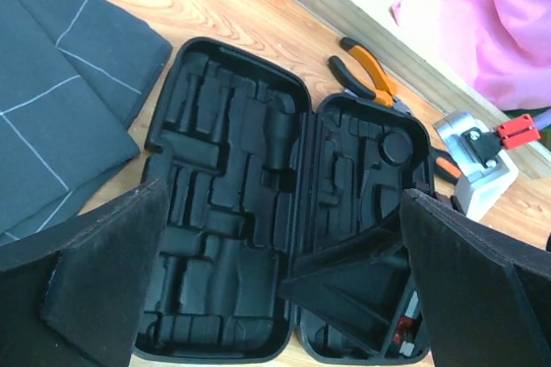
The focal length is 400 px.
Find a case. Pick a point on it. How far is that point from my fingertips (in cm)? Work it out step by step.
Where the fingertips would meet: pixel (282, 195), depth ≈ 14.9 cm
Case: pixel (286, 192), depth ≈ 36.7 cm
Ahead = object depth - fingertip depth = 36.7 - 14.9 = 21.8 cm
Right of the fingertips ≈ 0.2 cm
Down from the fingertips ≈ 2.5 cm
Straight-line distance = √(ahead² + right² + down²) = √(21.8² + 0.2² + 2.5²) = 21.9 cm
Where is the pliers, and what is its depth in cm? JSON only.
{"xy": [383, 94], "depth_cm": 46.8}
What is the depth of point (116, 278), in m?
0.106
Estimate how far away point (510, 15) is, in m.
0.553
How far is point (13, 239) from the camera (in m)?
0.256
